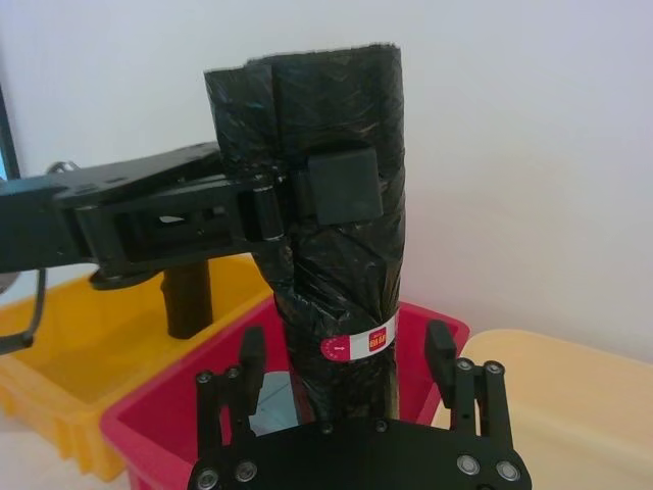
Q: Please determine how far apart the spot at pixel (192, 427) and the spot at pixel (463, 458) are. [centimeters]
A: approx. 26.5 centimeters
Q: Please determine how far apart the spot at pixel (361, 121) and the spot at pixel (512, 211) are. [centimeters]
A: approx. 32.1 centimeters
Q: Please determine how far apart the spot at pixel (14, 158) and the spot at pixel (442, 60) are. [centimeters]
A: approx. 83.0 centimeters
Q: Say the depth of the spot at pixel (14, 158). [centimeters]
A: approx. 78.2 centimeters
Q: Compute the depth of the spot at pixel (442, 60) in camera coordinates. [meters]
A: approx. 0.367 meters
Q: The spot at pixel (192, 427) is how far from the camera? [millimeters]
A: approx. 310 millimeters
